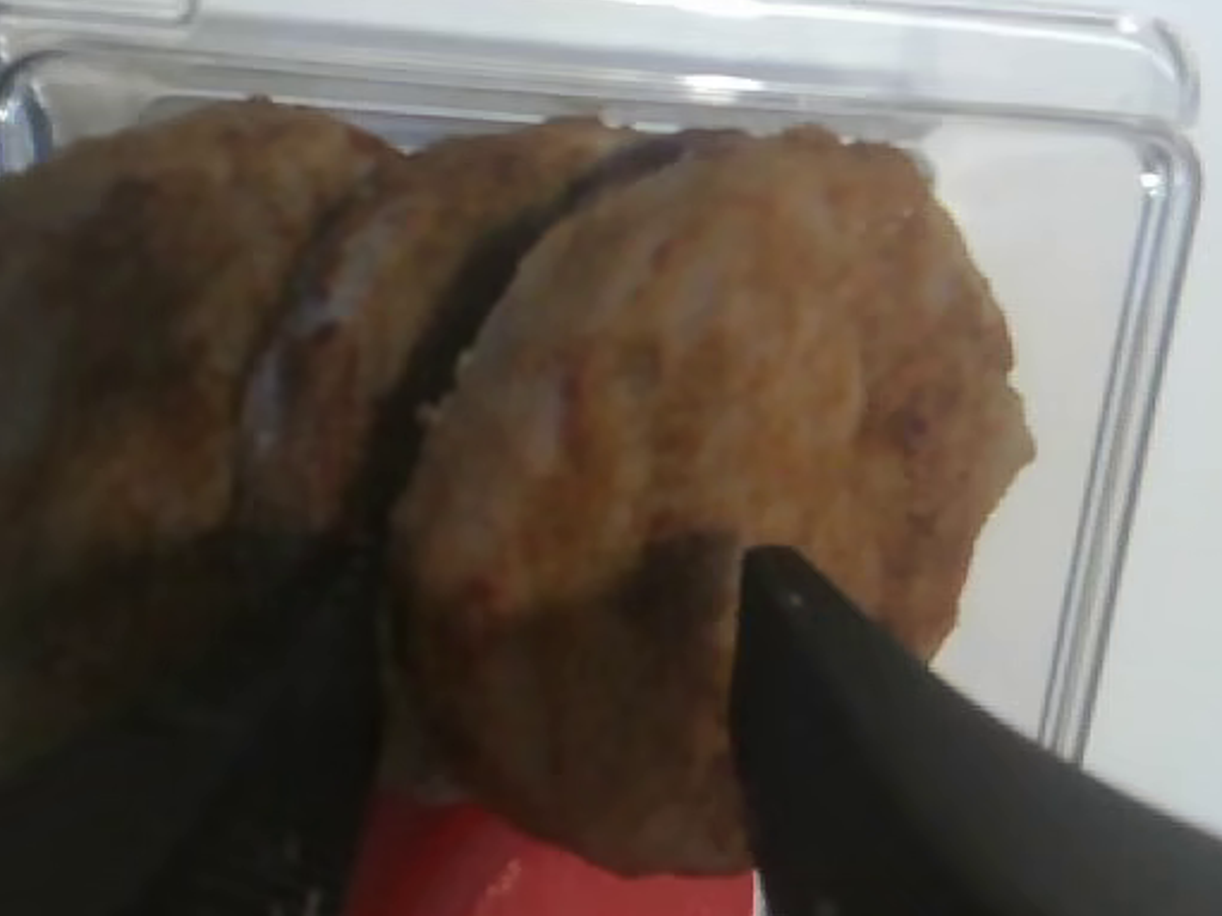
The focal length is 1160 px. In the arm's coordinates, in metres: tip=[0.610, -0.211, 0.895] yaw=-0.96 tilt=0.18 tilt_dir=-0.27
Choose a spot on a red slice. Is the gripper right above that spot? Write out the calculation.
Red slice: at (467, 914)
Going straight down, the gripper lands at: (561, 633)
Offset right in the picture ~ -0.009 m
Offset up in the picture ~ -0.053 m
Picture right, in the arm's axes = (cos(yaw), sin(yaw)) = (cos(-0.96), sin(-0.96)) = (0.574, -0.819)
Picture up, in the arm's axes = (-sin(yaw), cos(yaw)) = (0.819, 0.574)
Move = offset right * picture right + offset up * picture up = -0.009 * (0.574, -0.819) + (-0.053) * (0.819, 0.574) = (-0.049, -0.023) m
Target = tip + move = (0.610, -0.211) + (-0.049, -0.023) = (0.561, -0.234) m
Length of the move = sqrt((-0.049)**2 + (-0.023)**2) = 0.054 m
Lined up (within 0.02 m)? 0.054 >= 0.02, so no
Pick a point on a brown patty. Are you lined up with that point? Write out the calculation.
Brown patty: at (754, 347)
Going straight down, the gripper lands at: (561, 633)
Offset right in the picture ~ 0.019 m
Offset up in the picture ~ 0.031 m
Picture right, in the arm's axes = (cos(yaw), sin(yaw)) = (cos(-0.96), sin(-0.96)) = (0.574, -0.819)
Picture up, in the arm's axes = (-sin(yaw), cos(yaw)) = (0.819, 0.574)
Move = offset right * picture right + offset up * picture up = 0.019 * (0.574, -0.819) + 0.031 * (0.819, 0.574) = (0.036, 0.002) m
Target = tip + move = (0.610, -0.211) + (0.036, 0.002) = (0.646, -0.209) m
Length of the move = sqrt(0.036**2 + 0.002**2) = 0.036 m
Lined up (within 0.02 m)? 0.036 >= 0.02, so no
